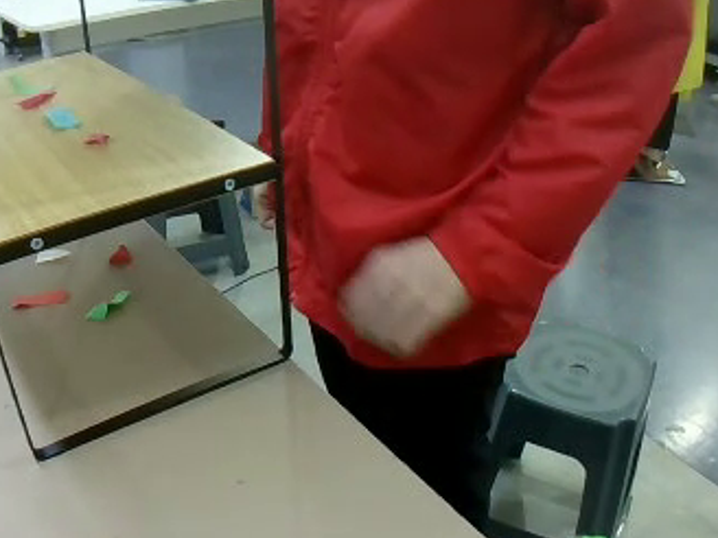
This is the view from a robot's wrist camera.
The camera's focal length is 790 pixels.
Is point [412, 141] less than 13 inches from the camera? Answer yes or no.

no

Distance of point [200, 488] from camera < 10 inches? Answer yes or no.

no

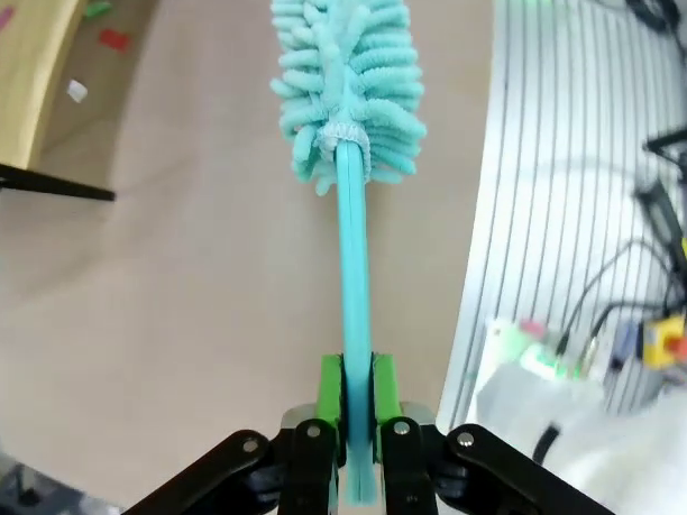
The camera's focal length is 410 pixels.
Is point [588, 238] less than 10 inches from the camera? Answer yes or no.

no

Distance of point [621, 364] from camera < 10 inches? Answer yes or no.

no

